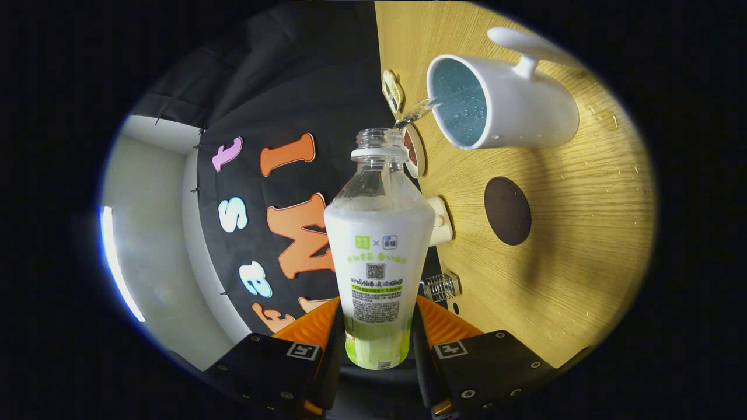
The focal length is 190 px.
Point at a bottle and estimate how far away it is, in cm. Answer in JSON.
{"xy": [380, 214], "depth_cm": 8.0}
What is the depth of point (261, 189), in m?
0.752
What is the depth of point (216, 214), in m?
0.803
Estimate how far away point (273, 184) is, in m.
0.744
